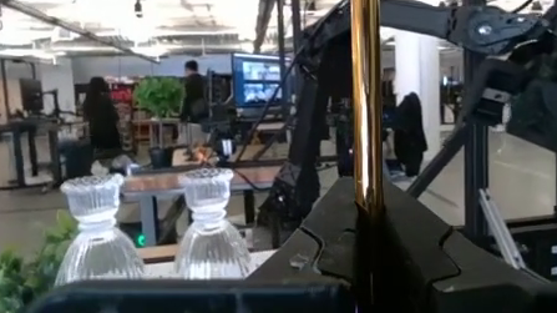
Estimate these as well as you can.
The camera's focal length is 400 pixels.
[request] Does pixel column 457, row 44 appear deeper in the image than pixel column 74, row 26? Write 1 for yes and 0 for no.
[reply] 0
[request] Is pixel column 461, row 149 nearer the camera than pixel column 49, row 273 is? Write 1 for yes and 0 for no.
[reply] 0
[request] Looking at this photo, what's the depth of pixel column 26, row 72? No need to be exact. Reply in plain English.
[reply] Its depth is about 200 in.
